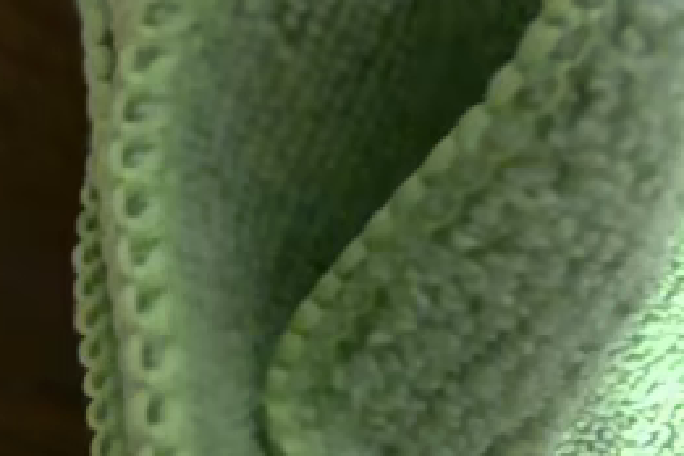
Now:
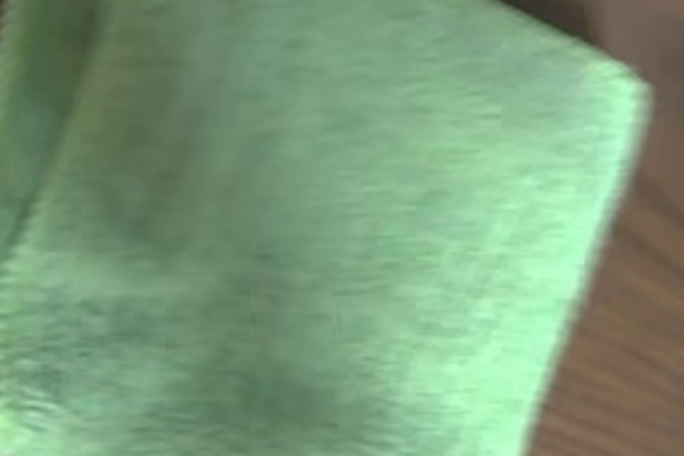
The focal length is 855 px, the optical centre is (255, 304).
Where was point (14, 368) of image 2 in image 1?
out of view
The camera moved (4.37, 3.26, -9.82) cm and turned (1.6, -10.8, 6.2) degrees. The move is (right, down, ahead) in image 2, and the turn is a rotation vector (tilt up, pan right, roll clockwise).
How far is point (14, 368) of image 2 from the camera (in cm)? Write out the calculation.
Same point in image 1: out of view, so can't triangulate
Depth by eye: about 15.7 cm
